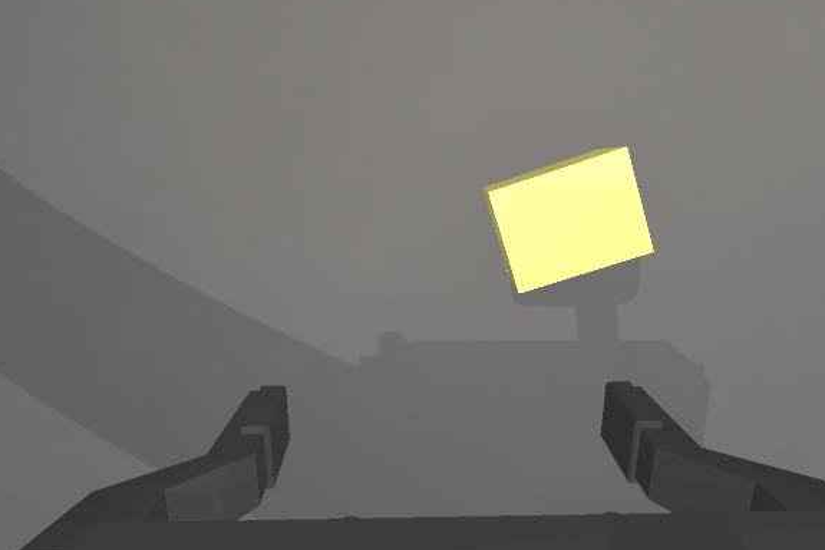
You point straight at the point at x=630, y=487 after moving 3 in right and 3 in down.
Laterally, the block lies away from the gripper tips by 2 in right.
In the pointing direction, the distance still to close between the jaws and the block is 3 in.
The point at x=154, y=269 lies to the gripper's left.
